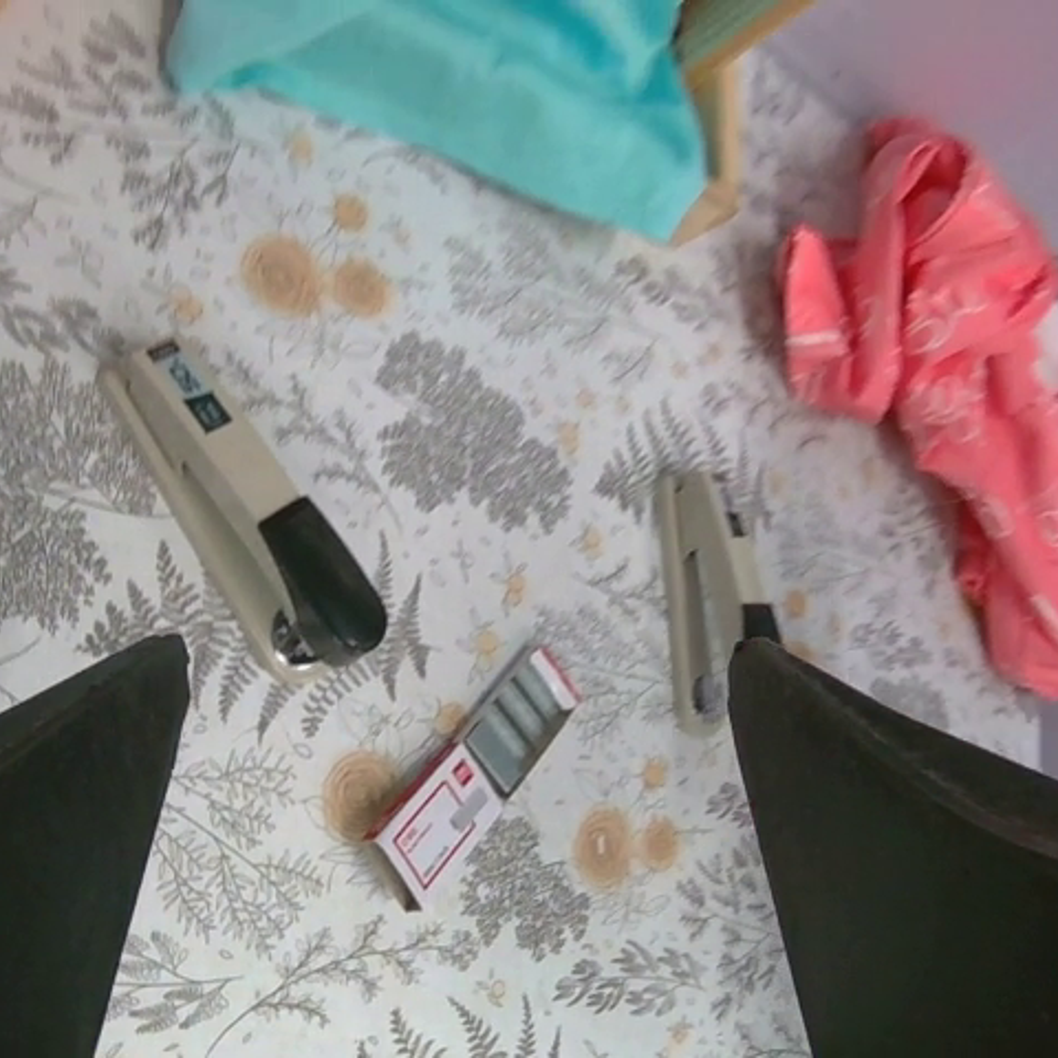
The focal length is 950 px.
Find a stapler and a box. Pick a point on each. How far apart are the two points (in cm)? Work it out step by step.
Stapler: pixel (285, 571), depth: about 35.5 cm
Box: pixel (439, 816), depth: about 41.4 cm
Gap in the image plane: about 12.2 cm
Depth gap = 41.4 - 35.5 = 5.9 cm
Distance = sqrt(gap in the image plane^2 + depth gap^2) = sqrt(12.2^2 + 5.9^2) = 13.6 cm
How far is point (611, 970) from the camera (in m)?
0.480
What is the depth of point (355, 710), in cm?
42.0
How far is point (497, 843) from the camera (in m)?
0.452
